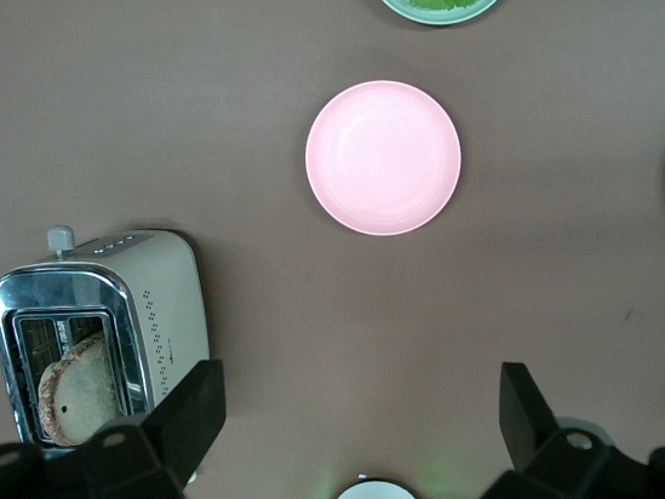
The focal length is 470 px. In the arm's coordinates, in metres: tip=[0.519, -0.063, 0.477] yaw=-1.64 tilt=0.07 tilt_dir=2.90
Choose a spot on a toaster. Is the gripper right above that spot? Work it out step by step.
Toaster: pixel (127, 286)
Going straight down, the gripper lands at: (387, 206)
Error right in the picture ≈ -0.273 m
Error up in the picture ≈ -0.059 m
Picture right, in the arm's axes = (cos(yaw), sin(yaw)) = (cos(-1.64), sin(-1.64)) = (-0.069, -0.998)
Picture up, in the arm's axes = (-sin(yaw), cos(yaw)) = (0.998, -0.069)
Move = error right × picture right + error up × picture up = -0.273 × (-0.069, -0.998) + (-0.059) × (0.998, -0.069) = (-0.040, 0.277) m
Goal = tip + move = (0.519, -0.063) + (-0.040, 0.277) = (0.479, 0.214) m
Distance to move = √((-0.040)² + 0.277²) = 0.280 m
Lined up (within 0.02 m)? 0.280 ≥ 0.02, so no
